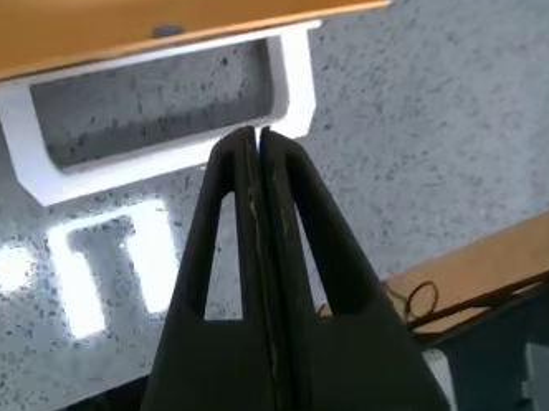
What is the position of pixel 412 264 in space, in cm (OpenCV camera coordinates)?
(9.0, 3.9, 36.9)

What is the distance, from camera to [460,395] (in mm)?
449

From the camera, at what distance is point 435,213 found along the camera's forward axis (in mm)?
370

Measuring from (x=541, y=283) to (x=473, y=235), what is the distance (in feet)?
0.477

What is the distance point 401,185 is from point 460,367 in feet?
0.594

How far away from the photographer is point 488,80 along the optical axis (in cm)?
36.9

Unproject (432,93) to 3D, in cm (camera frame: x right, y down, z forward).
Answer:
(9.9, -7.2, 34.8)

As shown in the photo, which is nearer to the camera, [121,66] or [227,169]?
[227,169]

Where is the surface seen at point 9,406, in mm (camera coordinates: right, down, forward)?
(-134, 102, 261)

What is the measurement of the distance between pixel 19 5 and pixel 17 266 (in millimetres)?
123

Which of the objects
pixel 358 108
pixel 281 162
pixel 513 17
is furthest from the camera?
pixel 513 17

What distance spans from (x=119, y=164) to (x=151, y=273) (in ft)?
0.244

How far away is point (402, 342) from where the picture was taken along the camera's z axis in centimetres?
8.1

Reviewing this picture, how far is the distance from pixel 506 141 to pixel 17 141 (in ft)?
1.055

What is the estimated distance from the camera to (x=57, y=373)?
26.9cm

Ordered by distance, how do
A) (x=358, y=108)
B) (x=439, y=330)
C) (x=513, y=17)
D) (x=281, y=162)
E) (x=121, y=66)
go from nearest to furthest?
1. (x=281, y=162)
2. (x=121, y=66)
3. (x=358, y=108)
4. (x=513, y=17)
5. (x=439, y=330)

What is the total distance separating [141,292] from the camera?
11.11 inches

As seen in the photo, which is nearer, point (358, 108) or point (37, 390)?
point (37, 390)

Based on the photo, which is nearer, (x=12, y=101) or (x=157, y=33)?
(x=12, y=101)

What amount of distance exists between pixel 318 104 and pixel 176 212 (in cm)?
10.3

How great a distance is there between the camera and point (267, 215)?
0.338 feet

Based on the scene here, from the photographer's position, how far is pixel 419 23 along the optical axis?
0.333m

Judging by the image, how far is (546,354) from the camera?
0.479 meters
